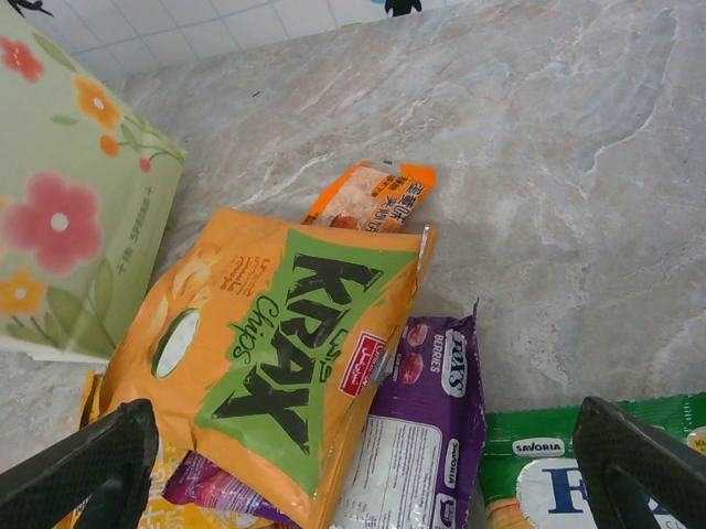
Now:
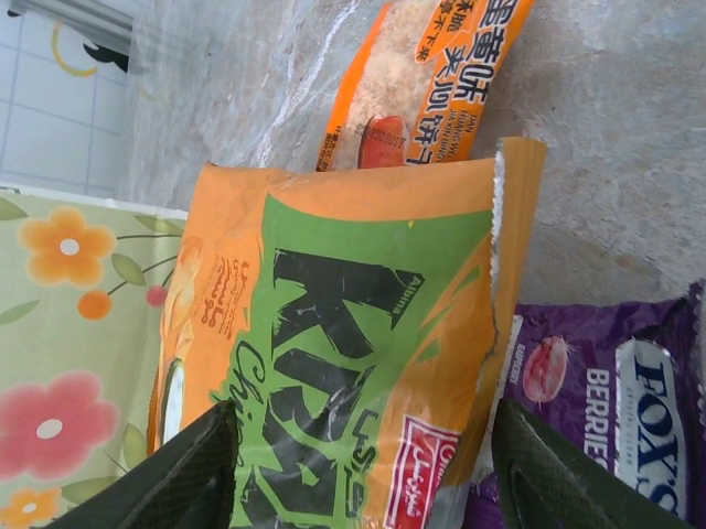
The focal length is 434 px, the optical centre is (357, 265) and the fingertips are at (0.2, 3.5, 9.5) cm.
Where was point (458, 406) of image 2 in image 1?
[389, 327]
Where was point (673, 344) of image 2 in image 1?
[466, 333]
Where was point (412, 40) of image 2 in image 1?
[368, 186]
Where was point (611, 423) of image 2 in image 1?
[442, 354]
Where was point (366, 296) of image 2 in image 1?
[353, 277]
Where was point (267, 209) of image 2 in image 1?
[290, 235]
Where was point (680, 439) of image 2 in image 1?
[465, 365]
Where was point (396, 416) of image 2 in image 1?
[357, 331]
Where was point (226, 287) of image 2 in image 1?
[244, 271]
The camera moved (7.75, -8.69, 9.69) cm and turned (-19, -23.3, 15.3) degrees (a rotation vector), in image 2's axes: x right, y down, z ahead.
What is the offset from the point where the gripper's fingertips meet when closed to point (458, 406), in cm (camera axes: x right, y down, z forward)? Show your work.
Same point in image 1: (389, 327)
Lens distortion: small
Without the rotation = (389, 327) rotated by (19, 23.3, -15.3) degrees = (582, 141)
Shift in y = 141 − 406 = -265 px
Pixels from centre = 141 − 265 = -124 px
Depth = (focal length × move down − pixels from centre × move ahead) / shift = (434 × (-8.69) − (-124) × 9.69) / (-265) = (-3771.46 − (-1201.56)) / (-265) = -2569.9 / (-265) = 9.7 cm
Right of the camera = (x − centre x) × depth / focal length = (458 − 357) × 9.7 / 434 = 2.3 cm
Down from the camera = (y − centre y) × depth / focal length = (406 − 265) × 9.7 / 434 = 3.2 cm
Offset = (right, down, depth) − fingertips = (2.3, 3.2, 9.7) − (0.2, 3.5, 9.5) = (2.1, -0.3, 0.2) cm
Between the fingers? maybe
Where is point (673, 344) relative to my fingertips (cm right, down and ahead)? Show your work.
Same point in image 1: (466, 333)
Lens distortion: small
Without the rotation = (466, 333) rotated by (19, 23.3, -15.3) degrees = (689, 119)
Shift in y = 119 − 344 = -225 px
Pixels from centre = 119 − 265 = -146 px
Depth = (focal length × move down − pixels from centre × move ahead) / shift = (434 × (-8.69) − (-146) × 9.69) / (-225) = (-3771.46 − (-1414.74)) / (-225) = -2356.72 / (-225) = 10.5 cm
Right of the camera ≈ 7.8 cm
Down from the camera ≈ 2.0 cm
Offset = (right, down, depth) − fingertips = (7.8, 2.0, 10.5) − (0.2, 3.5, 9.5) = (7.6, -1.5, 1.0) cm
Between the fingers? no
